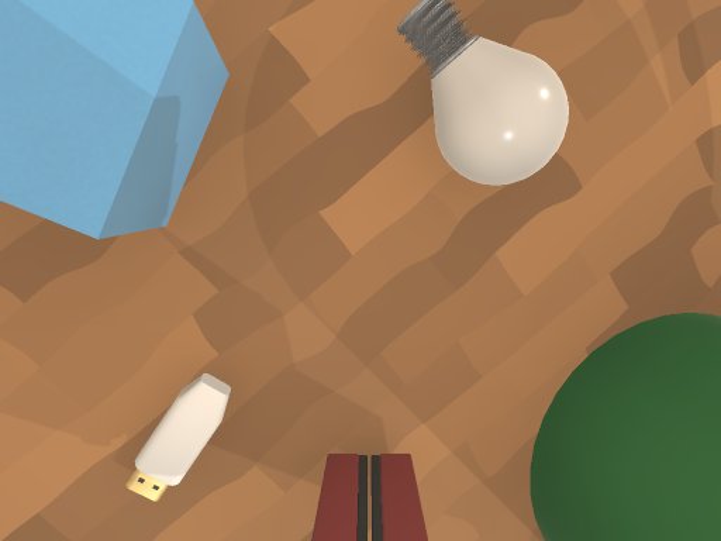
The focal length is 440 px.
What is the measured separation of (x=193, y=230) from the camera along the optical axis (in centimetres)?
10.0

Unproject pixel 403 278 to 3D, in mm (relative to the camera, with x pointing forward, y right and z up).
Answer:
(109, 11, -2)

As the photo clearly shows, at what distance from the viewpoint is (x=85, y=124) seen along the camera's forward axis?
0.061m

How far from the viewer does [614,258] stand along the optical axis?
0.117 meters

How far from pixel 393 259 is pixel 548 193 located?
0.043 meters

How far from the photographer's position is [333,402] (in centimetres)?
11.1

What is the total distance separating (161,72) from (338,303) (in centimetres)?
6.2

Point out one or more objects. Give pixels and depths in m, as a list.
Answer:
- plug (179, 437): 0.098 m
- bulb (486, 99): 0.081 m
- block (103, 109): 0.061 m

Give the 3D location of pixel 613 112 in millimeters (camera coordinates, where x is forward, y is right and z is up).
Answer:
(111, 63, 40)

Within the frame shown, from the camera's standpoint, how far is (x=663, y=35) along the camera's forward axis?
0.360 feet

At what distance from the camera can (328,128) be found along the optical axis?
0.101 meters

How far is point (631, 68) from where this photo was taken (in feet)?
0.360

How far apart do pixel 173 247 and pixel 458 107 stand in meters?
0.068

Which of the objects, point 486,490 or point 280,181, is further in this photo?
point 486,490

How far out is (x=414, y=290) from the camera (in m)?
0.110

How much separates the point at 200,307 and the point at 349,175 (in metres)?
0.046
